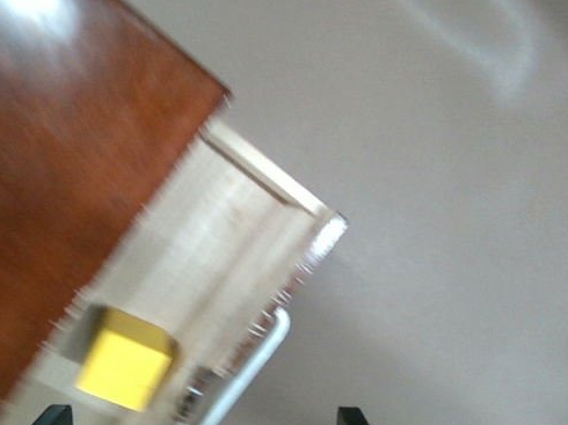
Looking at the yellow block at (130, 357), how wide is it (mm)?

56 millimeters

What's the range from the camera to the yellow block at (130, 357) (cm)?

32.6 centimeters

